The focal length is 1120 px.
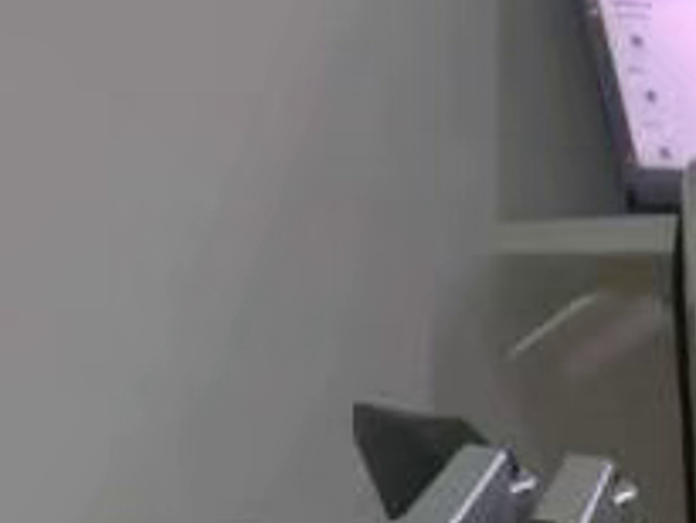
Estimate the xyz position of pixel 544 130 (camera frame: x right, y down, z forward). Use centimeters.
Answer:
(12.1, -8.5, 75.2)

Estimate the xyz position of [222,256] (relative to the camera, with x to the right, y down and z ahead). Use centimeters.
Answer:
(-7.4, -0.3, 65.0)

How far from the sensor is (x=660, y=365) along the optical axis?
25.47 inches

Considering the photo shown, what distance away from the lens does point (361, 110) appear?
69.2 cm

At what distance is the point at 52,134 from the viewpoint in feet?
1.98

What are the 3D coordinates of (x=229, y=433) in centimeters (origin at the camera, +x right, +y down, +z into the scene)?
(-7.0, 9.8, 65.0)

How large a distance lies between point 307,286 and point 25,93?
0.20m

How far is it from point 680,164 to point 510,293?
12.8cm

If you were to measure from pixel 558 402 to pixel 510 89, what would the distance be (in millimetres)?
196

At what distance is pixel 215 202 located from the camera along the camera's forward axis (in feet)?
2.13

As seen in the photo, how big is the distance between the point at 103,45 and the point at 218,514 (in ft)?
0.90

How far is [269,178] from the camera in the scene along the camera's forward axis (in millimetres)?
664

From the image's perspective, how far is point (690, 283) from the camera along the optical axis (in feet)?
1.66

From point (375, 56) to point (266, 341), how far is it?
0.614 feet

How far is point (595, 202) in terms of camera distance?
769mm

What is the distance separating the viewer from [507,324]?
0.73 meters

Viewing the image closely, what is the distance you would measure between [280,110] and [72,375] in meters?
0.20

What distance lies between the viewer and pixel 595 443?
71.4 centimetres
